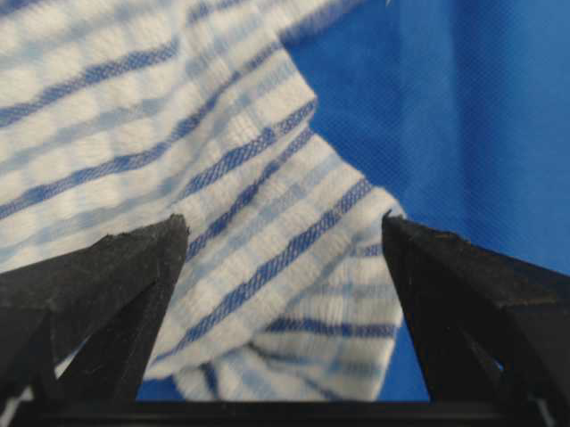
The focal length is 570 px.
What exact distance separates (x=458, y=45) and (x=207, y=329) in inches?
5.22

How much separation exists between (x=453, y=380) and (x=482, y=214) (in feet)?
0.310

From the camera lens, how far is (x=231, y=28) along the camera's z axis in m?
0.198

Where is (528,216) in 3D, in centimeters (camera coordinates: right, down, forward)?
(8.5, 0.1, 20.0)

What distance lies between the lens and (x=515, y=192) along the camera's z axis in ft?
0.659

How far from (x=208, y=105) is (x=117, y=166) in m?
0.038

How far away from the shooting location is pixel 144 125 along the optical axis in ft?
0.644

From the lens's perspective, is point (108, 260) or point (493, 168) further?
point (493, 168)

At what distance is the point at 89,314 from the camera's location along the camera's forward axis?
104 mm

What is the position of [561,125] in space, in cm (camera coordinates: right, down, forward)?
(9.8, -3.1, 20.1)

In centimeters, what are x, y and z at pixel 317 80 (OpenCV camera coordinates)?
(1.2, -4.8, 20.5)

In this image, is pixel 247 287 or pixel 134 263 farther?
pixel 247 287

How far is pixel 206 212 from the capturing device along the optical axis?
0.616 ft

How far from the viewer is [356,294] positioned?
0.186m

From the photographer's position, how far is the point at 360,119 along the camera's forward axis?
20.6 cm

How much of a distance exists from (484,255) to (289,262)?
7.8 centimetres

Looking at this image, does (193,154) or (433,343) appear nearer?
(433,343)

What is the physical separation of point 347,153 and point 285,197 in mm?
31

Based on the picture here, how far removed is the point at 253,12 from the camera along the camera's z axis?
199mm

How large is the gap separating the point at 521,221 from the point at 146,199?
0.131 m

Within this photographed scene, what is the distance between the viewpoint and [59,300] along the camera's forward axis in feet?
0.315
